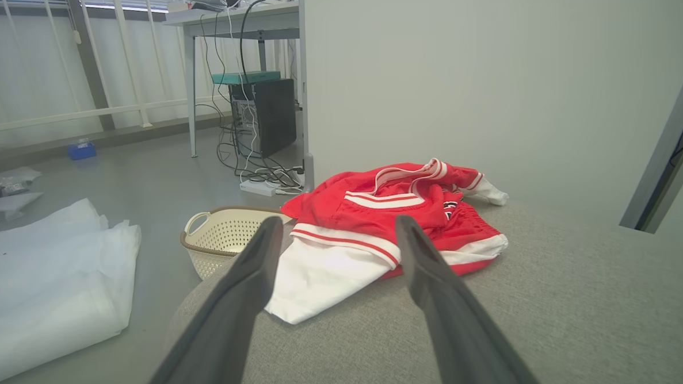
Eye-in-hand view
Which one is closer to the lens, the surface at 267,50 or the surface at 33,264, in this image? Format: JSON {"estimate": "surface at 33,264"}
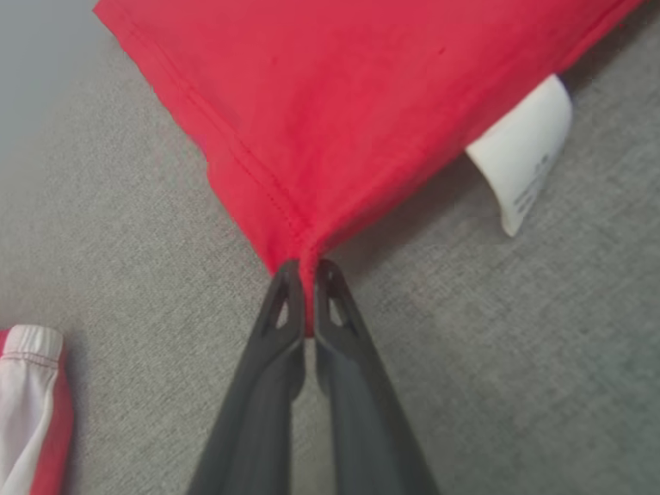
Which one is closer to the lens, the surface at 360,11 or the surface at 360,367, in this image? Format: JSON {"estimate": "surface at 360,367"}
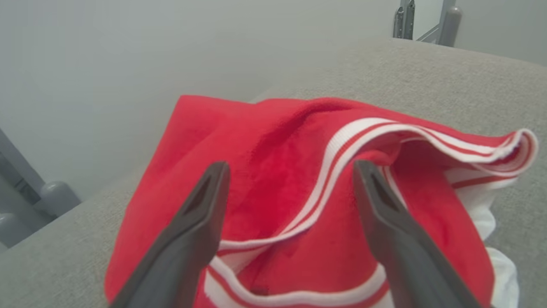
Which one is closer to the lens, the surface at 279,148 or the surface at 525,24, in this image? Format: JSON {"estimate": "surface at 279,148"}
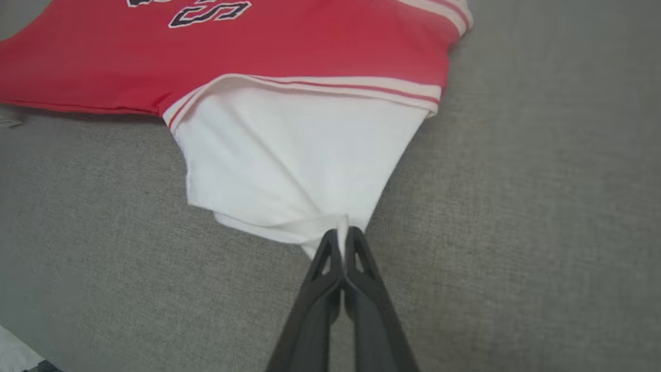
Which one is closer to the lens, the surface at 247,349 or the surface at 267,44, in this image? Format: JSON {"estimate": "surface at 247,349"}
